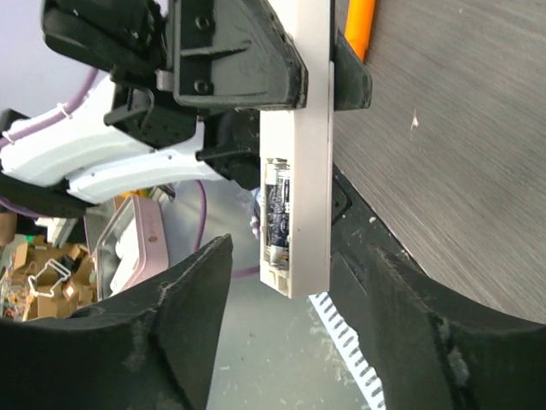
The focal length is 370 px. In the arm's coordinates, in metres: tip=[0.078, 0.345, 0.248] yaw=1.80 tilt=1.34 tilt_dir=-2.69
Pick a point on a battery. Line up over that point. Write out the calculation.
Battery: at (278, 168)
Where the gripper would land: (307, 250)
Gap right in the image ≈ -0.004 m
Gap up in the image ≈ 0.035 m
Image right, in the arm's axes = (cos(yaw), sin(yaw)) = (cos(1.80), sin(1.80)) = (-0.227, 0.974)
Image up, in the arm's axes = (-sin(yaw), cos(yaw)) = (-0.974, -0.227)
Move = gap right · image right + gap up · image up = -0.004 · (-0.227, 0.974) + 0.035 · (-0.974, -0.227) = (-0.033, -0.012) m
New position = tip + move = (0.078, 0.345) + (-0.033, -0.012) = (0.045, 0.333) m
Distance to move = √((-0.033)² + (-0.012)²) = 0.035 m
Already lined up (within 0.02 m)? 0.035 ≥ 0.02, so no
